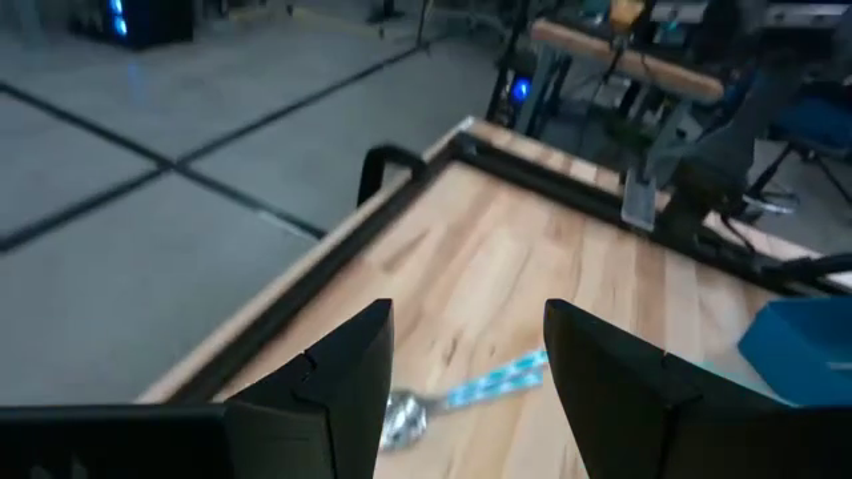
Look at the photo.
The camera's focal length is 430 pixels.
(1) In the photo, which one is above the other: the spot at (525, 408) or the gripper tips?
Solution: the gripper tips
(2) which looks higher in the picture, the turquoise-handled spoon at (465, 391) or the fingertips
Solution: the fingertips
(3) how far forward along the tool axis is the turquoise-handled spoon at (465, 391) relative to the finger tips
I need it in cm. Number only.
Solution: 21.7
